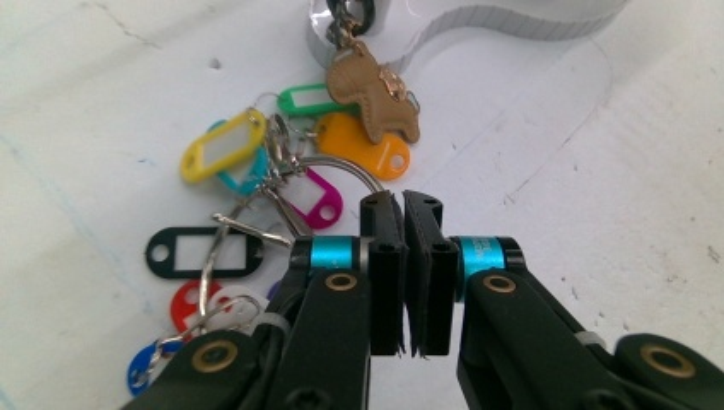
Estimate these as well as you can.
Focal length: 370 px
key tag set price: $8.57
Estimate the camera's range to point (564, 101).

8.3 inches

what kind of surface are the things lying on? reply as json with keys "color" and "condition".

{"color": "white", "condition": "scuffed and marked"}

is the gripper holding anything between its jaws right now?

no, the jaws don't have anything between them.

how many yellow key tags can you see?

there is one yellow key tag.

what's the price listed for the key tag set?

the key tag set is listed at $8.57.

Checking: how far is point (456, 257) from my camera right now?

3.1 inches

